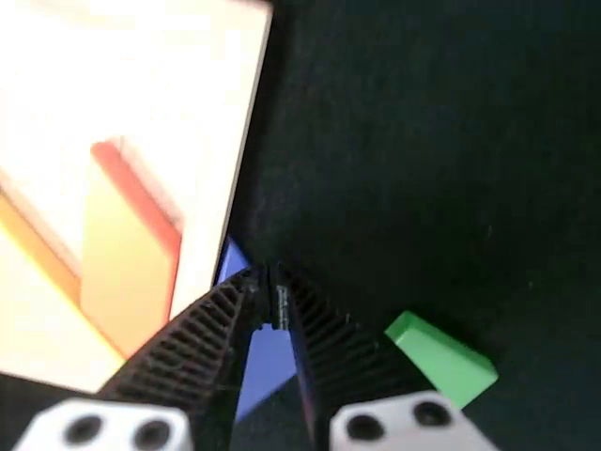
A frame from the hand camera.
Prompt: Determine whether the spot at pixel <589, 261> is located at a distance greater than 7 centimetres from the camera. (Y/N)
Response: Y.

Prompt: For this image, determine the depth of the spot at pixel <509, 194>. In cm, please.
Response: 11.5

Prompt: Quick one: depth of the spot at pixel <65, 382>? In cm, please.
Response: 14.1

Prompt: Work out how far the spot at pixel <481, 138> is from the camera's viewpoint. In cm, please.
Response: 10.8

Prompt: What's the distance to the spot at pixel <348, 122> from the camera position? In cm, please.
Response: 10.7

